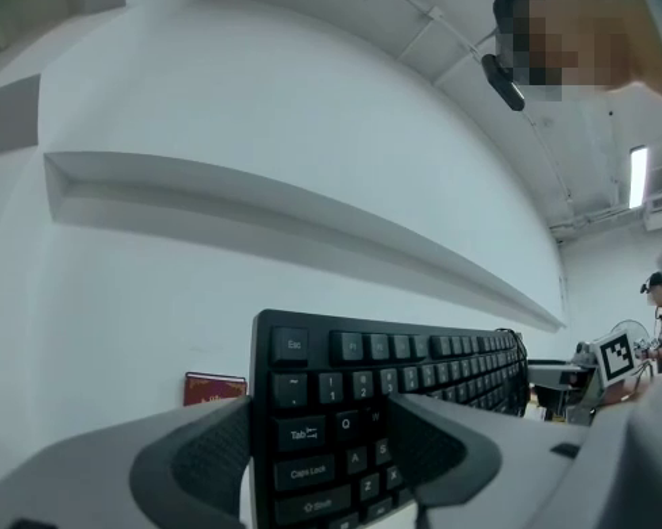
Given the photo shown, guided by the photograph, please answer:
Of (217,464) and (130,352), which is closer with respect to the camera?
(217,464)

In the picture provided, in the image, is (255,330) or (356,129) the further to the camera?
(356,129)

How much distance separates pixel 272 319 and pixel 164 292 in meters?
0.502

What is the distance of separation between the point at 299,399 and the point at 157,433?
65 millimetres

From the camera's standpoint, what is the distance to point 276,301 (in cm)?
53.8

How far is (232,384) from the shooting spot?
39.5 cm

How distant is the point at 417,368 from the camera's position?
114mm

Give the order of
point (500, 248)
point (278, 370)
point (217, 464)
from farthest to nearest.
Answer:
point (500, 248) → point (278, 370) → point (217, 464)

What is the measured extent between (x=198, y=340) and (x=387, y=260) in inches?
25.63

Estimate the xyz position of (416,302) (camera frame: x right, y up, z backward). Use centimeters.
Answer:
(33.3, -14.1, -75.5)

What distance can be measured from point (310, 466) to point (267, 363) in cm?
6.0

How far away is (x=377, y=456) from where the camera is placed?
0.086 metres

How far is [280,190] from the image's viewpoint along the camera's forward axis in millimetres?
486

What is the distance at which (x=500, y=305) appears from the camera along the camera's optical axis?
107.4 cm

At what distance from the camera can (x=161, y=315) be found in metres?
0.401

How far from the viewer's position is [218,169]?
1.366 feet

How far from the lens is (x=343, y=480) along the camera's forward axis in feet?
0.247

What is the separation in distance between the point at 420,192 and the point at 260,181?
50.8cm

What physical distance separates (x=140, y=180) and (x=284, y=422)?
2.214 feet

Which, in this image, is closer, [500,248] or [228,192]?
[228,192]

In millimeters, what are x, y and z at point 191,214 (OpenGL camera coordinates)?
(-374, 147, -487)

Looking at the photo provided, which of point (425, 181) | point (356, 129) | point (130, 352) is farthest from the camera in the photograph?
point (425, 181)

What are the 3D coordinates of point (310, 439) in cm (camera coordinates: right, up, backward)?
(-0.9, -8.8, -8.1)
